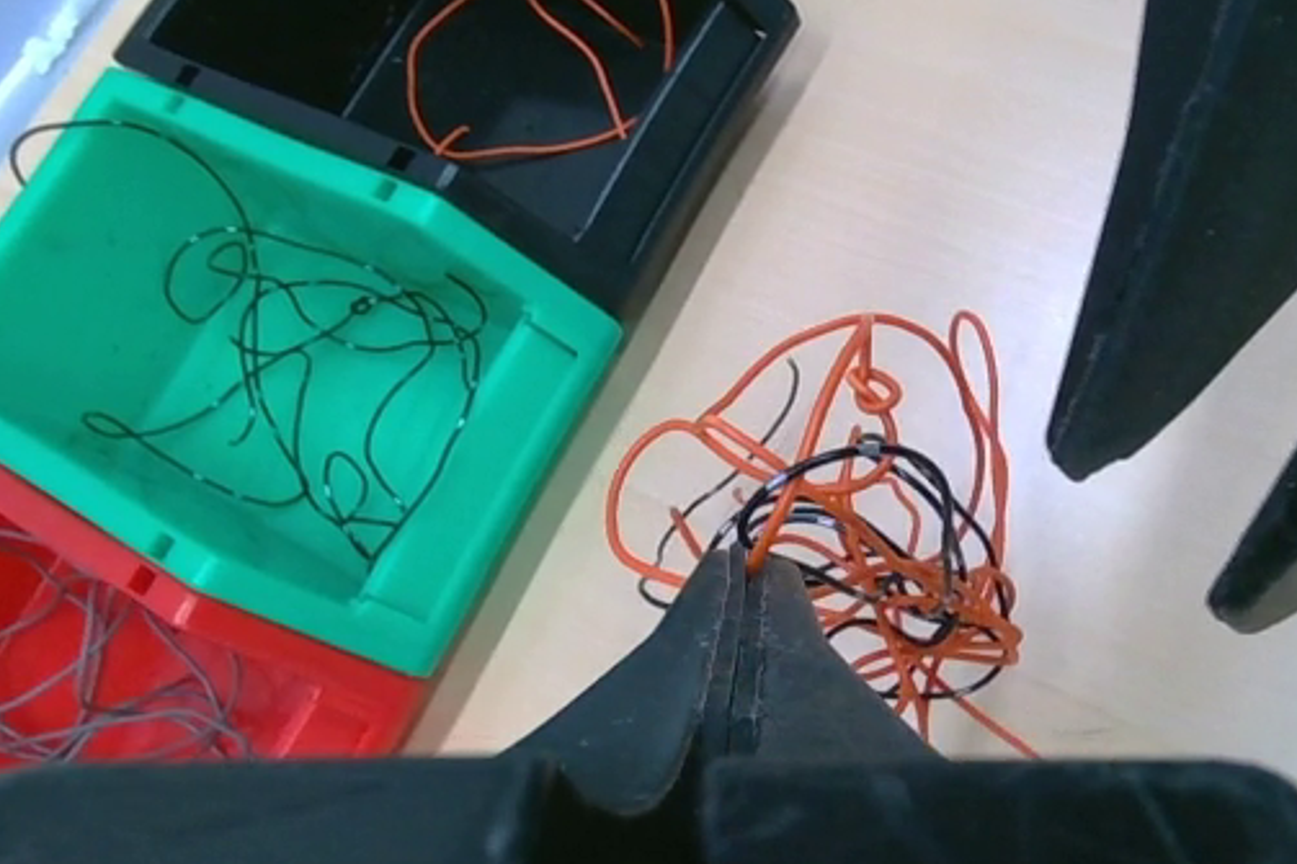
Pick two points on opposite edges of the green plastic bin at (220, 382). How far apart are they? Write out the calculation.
Real size ≈ 18.5 cm
Opposite edges: (5, 217), (521, 509)
Apparent size = √((521 - 5)² + (509 - 217)²) = 593 px
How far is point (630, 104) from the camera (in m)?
0.36
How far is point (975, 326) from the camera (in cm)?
31.5
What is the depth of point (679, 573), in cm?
30.9
